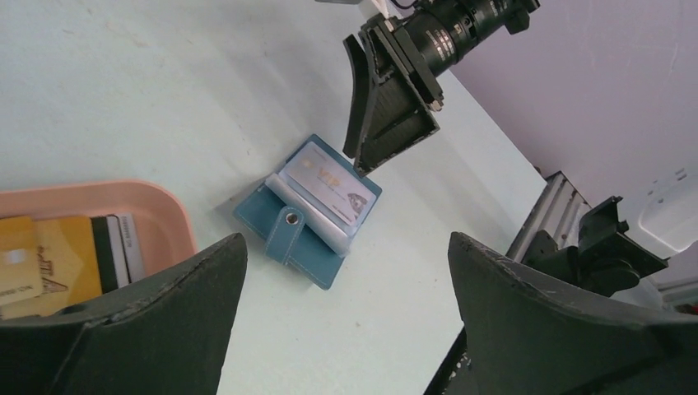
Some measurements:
<question>Suppose someone pokes the salmon-pink oval plastic tray at column 134, row 197 so it slides left in the picture; does it go toward the centre or away from the centre of the frame?</question>
<answer>away from the centre</answer>
<question>If this photo were printed as a transparency, would the salmon-pink oval plastic tray at column 134, row 197 appear on the left or right when viewed face-down?</question>
<answer>right</answer>
